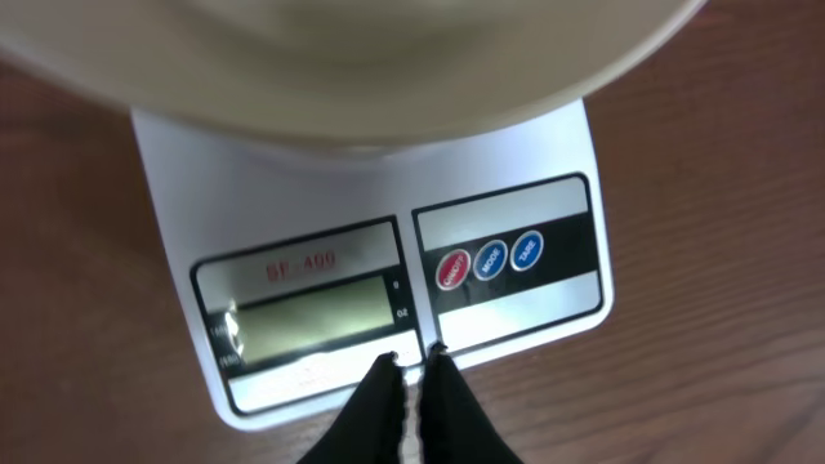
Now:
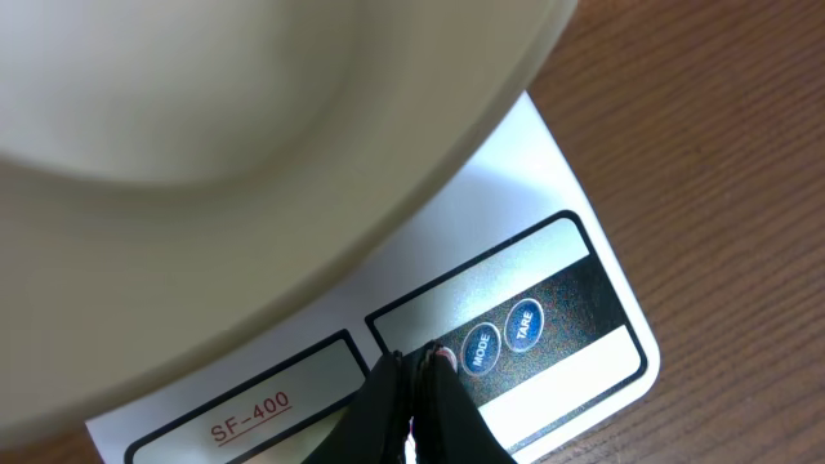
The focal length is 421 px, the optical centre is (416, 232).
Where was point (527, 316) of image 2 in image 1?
[531, 244]
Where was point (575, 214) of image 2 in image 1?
[586, 177]
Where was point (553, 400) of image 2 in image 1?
[530, 313]
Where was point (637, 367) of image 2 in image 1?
[595, 305]
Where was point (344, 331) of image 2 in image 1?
[394, 216]
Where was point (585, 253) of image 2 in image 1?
[585, 209]
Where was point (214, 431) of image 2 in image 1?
[269, 268]
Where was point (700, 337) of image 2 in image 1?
[639, 301]
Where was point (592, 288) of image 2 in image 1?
[582, 237]
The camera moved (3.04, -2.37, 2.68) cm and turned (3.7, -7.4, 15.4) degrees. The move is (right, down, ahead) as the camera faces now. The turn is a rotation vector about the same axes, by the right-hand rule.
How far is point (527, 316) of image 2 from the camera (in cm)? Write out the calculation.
Same point in image 1: (531, 244)
Lens distortion: small
Corrected for the turn = (531, 244) rotated by (-3.7, 7.4, -15.4) degrees = (594, 232)
Disparity in y = 232 - 316 = -84 px
Pixels from centre = 232 - 232 = 0 px
Depth = (focal length * move down - pixels from centre * move ahead) / disparity = (421 * (-2.37) - 0 * 2.68) / (-84) = (-997.77 - 0) / (-84) = -997.77 / (-84) = 11.9 cm
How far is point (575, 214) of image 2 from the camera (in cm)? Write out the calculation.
Same point in image 1: (586, 177)
Lens distortion: small
Corrected for the turn = (586, 177) rotated by (-3.7, 7.4, -15.4) degrees = (632, 149)
Disparity in y = 149 - 214 = -65 px
Pixels from centre = 149 - 232 = -83 px
Depth = (focal length * move down - pixels from centre * move ahead) / disparity = (421 * (-2.37) - (-83) * 2.68) / (-65) = (-997.77 - (-222.44)) / (-65) = -775.33 / (-65) = 11.9 cm
